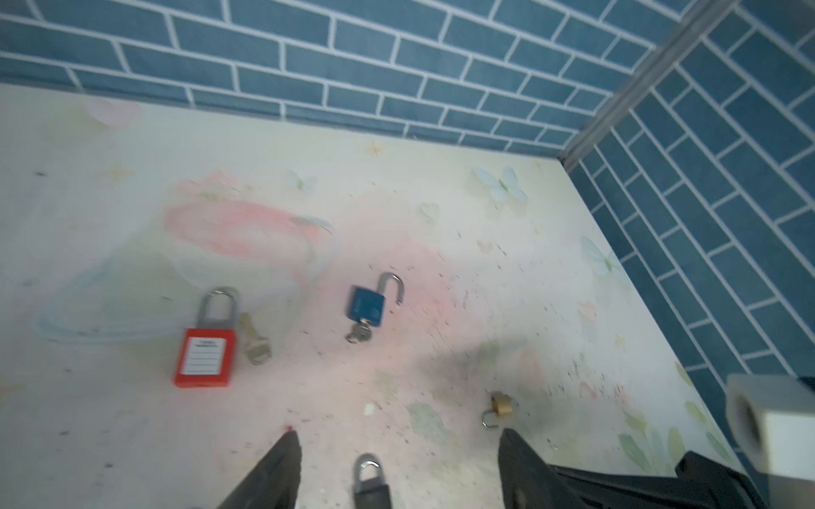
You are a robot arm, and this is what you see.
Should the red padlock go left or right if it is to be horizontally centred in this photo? right
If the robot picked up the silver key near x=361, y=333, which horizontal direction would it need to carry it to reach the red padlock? left
